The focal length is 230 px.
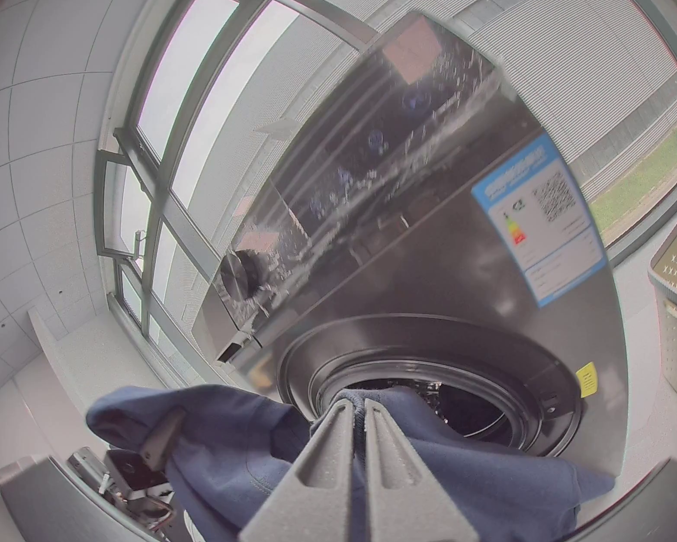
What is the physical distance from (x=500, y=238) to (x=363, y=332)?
0.154 m

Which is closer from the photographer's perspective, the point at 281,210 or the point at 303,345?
the point at 281,210

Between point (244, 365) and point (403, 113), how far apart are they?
408 mm

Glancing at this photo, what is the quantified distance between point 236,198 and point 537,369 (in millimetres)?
1446

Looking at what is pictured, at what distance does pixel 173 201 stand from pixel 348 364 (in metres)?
1.805

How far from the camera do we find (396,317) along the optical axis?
199mm

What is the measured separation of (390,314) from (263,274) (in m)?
0.136

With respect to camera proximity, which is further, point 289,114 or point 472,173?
point 289,114

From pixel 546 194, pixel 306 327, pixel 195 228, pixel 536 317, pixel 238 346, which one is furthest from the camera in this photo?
pixel 195 228

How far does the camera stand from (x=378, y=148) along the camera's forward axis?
14.0 centimetres

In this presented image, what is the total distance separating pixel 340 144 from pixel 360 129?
0.061 ft

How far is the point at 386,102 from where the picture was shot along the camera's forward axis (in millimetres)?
128

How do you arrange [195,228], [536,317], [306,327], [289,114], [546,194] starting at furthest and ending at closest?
[195,228] → [289,114] → [306,327] → [536,317] → [546,194]

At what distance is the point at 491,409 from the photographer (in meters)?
0.338

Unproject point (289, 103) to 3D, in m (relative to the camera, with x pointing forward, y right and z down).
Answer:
(0.931, -0.245, -0.801)

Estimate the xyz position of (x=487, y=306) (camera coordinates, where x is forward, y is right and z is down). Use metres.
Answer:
(0.157, 0.120, 0.027)

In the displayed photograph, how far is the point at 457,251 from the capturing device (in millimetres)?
151

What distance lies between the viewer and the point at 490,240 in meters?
0.137

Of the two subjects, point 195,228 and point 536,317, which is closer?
point 536,317

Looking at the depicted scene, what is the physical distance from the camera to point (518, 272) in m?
0.137

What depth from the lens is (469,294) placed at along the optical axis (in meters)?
0.160

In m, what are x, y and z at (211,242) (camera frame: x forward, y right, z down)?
(1.461, -0.883, -0.203)

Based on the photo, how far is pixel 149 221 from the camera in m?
1.611
